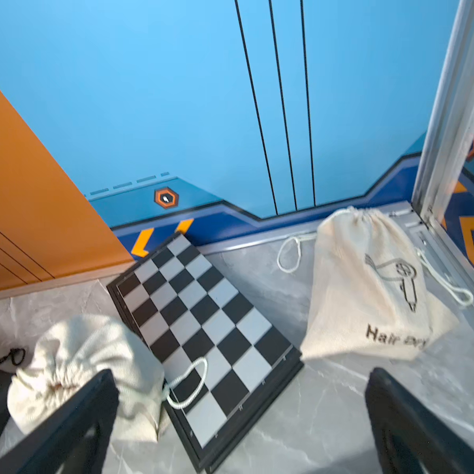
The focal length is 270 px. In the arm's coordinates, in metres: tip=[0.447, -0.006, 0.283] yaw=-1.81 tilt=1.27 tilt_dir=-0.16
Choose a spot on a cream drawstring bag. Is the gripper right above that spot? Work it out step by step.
Cream drawstring bag: pixel (377, 313)
Where the gripper would land: (301, 469)
Offset right in the image ≈ 0.106 m
Offset up in the image ≈ 0.119 m
Image right, in the arm's axes = (cos(yaw), sin(yaw)) = (cos(-1.81), sin(-1.81)) = (-0.237, -0.972)
Image up, in the arm's axes = (-sin(yaw), cos(yaw)) = (0.972, -0.237)
Move = offset right · image right + offset up · image up = 0.106 · (-0.237, -0.972) + 0.119 · (0.972, -0.237) = (0.091, -0.131) m
Goal = tip + move = (0.447, -0.006) + (0.091, -0.131) = (0.538, -0.137) m
Distance to move = √(0.091² + (-0.131)²) = 0.160 m
Lined up (within 0.02 m)? 0.160 ≥ 0.02, so no
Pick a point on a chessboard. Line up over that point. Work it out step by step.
Chessboard: pixel (176, 300)
Where the gripper would land: (301, 469)
Offset right in the image ≈ -0.164 m
Offset up in the image ≈ 0.194 m
Image right, in the arm's axes = (cos(yaw), sin(yaw)) = (cos(-1.81), sin(-1.81)) = (-0.237, -0.972)
Image up, in the arm's axes = (-sin(yaw), cos(yaw)) = (0.972, -0.237)
Move = offset right · image right + offset up · image up = -0.164 · (-0.237, -0.972) + 0.194 · (0.972, -0.237) = (0.227, 0.113) m
Goal = tip + move = (0.447, -0.006) + (0.227, 0.113) = (0.674, 0.107) m
Distance to move = √(0.227² + 0.113²) = 0.254 m
Lined up already (within 0.02 m)? 0.254 ≥ 0.02, so no
